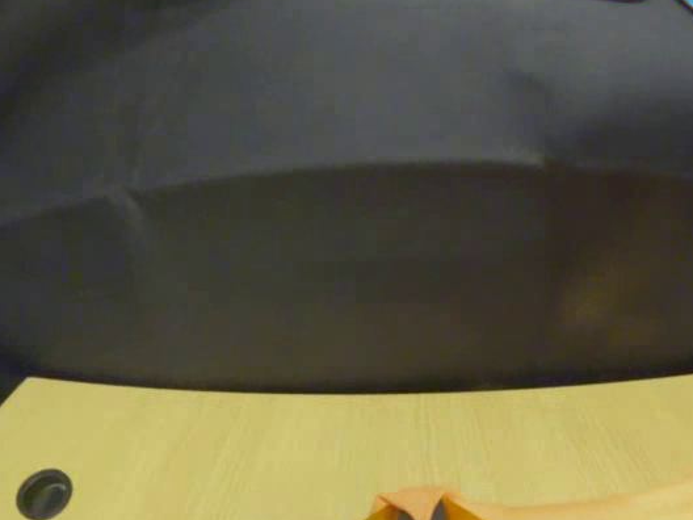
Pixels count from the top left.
From the viewpoint of this photo, the light wooden table at pixel (x=169, y=460) is twenty-six centimetres away.
From the viewpoint of this photo, point (x=587, y=336) is thirty centimetres away.
From the viewpoint of this photo, point (x=206, y=298) is thirty-three centimetres away.
From the viewpoint of this photo, point (x=473, y=51) is twenty-five centimetres away.
From the viewpoint of this photo, point (x=463, y=483) is twenty-two centimetres away.
From the viewpoint of this photo, point (x=607, y=80) is twenty-four centimetres away.
The distance between the lens and point (x=177, y=415) is thirty-one centimetres.
Point (x=288, y=124) lies at roughly twenty-eight centimetres from the camera.
